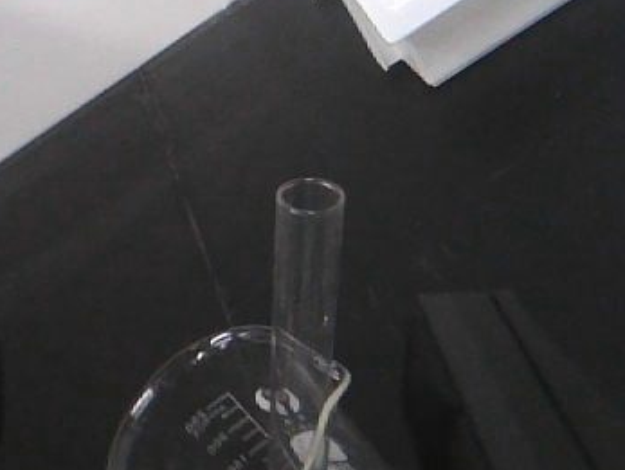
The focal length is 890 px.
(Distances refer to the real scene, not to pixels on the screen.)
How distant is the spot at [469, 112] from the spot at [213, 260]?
about 16.2 cm
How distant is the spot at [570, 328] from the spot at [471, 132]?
about 13.7 cm
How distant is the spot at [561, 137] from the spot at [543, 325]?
about 10.7 cm
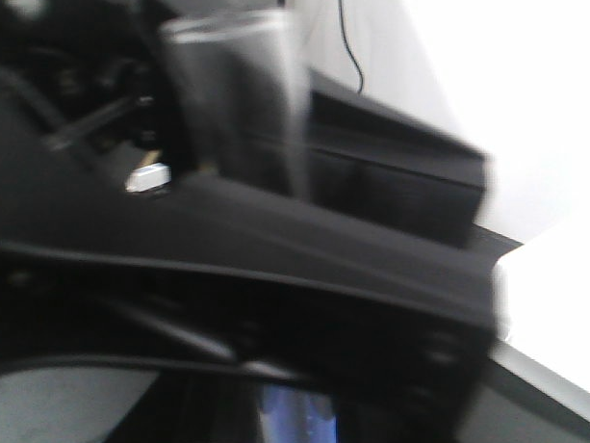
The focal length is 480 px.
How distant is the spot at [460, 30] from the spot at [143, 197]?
about 80.0 cm
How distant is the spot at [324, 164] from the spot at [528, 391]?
about 49.5 cm
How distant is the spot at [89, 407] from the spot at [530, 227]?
about 66.1 cm
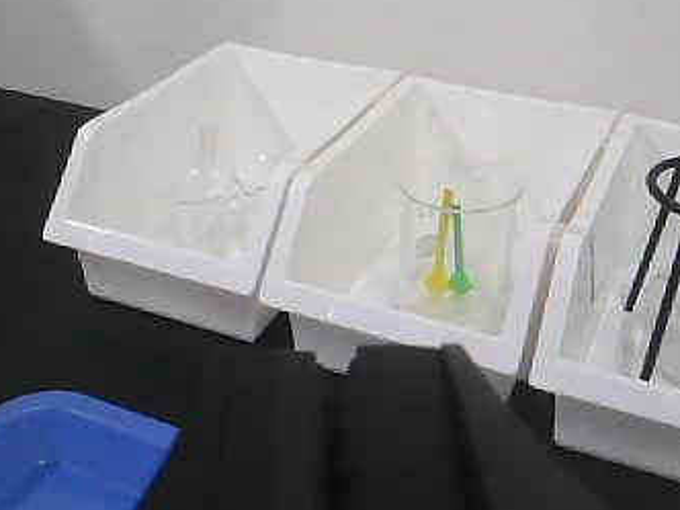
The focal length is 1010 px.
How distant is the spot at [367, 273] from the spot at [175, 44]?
about 32.7 cm
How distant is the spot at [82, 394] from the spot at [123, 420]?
about 8.2 cm
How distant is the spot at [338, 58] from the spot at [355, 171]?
about 21.0 cm
